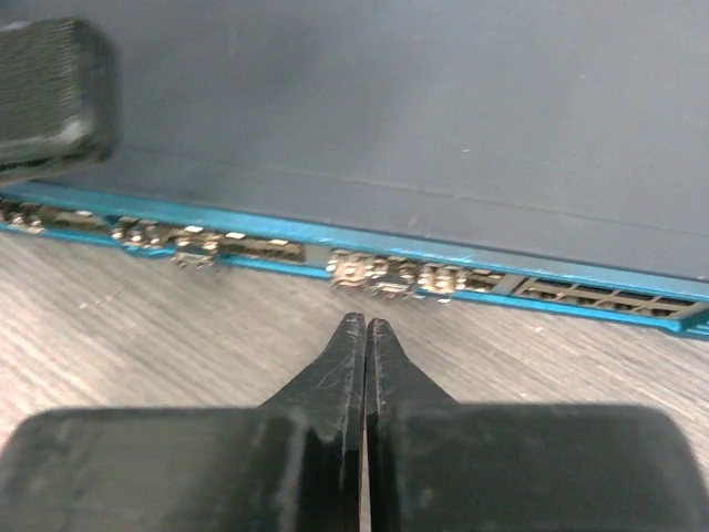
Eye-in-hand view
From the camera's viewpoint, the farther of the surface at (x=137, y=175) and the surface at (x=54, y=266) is the surface at (x=54, y=266).
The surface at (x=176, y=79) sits 0.16 m from the camera.
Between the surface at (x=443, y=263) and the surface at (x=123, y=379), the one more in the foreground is the surface at (x=443, y=263).
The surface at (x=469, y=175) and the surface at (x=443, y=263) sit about 0.03 m from each other.
